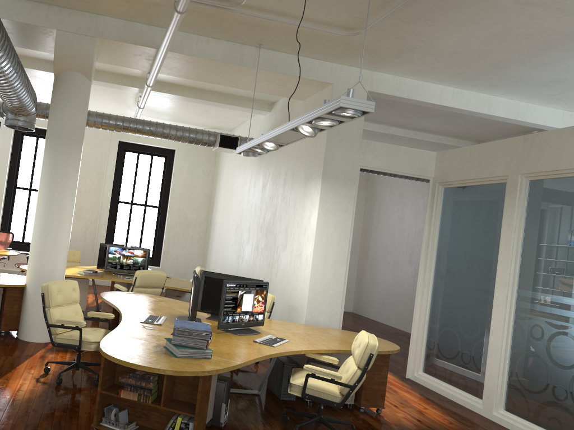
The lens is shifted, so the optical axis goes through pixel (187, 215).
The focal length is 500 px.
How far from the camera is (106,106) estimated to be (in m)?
11.8

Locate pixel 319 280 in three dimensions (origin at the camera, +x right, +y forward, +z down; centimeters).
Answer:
(189, 713, 94)

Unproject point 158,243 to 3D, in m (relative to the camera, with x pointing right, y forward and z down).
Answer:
(-0.82, 13.85, 0.79)

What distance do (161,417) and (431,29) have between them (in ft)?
16.9

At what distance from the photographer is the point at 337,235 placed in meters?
7.18

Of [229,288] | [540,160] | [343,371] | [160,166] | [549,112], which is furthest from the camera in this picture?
[160,166]

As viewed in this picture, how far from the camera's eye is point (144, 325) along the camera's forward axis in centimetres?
505

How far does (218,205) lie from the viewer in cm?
1301

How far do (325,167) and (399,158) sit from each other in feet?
3.89

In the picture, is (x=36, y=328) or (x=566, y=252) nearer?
(x=566, y=252)

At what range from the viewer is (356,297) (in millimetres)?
14596

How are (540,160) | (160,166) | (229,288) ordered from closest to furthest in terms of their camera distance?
(229,288) → (540,160) → (160,166)

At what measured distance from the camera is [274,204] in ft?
29.2

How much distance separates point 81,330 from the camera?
510 cm

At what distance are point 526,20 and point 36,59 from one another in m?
7.28

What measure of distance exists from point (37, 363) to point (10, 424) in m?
1.74

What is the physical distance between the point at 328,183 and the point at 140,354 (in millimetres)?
4340

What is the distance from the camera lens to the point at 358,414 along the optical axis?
17.9 ft

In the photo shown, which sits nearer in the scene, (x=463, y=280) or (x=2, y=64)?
(x=2, y=64)

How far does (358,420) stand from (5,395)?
359 centimetres

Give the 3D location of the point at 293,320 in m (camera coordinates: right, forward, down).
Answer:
(1.58, 7.44, 1.58)

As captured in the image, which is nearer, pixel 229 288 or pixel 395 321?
pixel 229 288

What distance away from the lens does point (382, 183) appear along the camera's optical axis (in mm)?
14071
